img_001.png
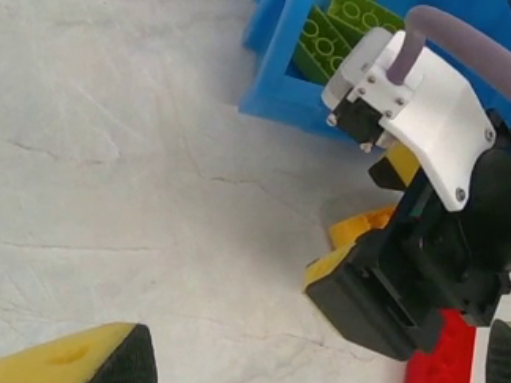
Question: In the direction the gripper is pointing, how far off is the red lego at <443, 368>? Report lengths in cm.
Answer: approximately 19.3 cm

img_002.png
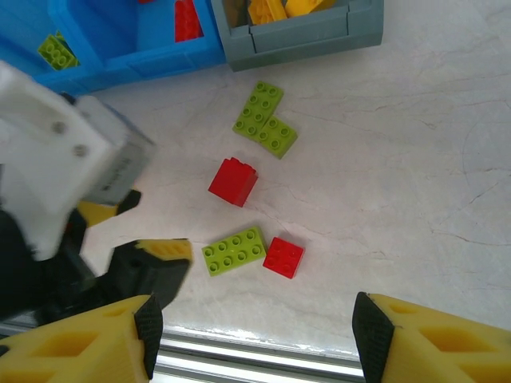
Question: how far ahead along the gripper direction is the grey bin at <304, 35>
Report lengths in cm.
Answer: approximately 26.7 cm

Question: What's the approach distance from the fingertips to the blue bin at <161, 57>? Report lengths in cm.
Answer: approximately 30.2 cm

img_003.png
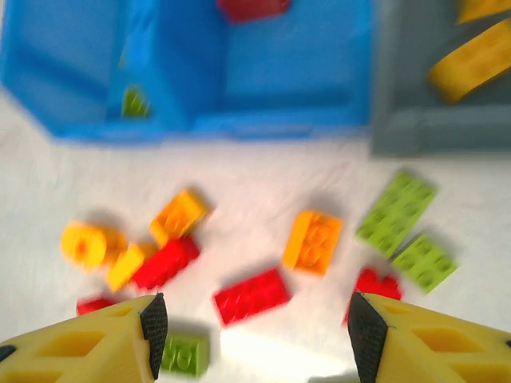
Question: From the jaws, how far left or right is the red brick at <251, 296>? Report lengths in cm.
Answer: 0.2 cm left

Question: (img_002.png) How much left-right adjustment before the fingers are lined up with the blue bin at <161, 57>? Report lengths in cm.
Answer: 10.2 cm left

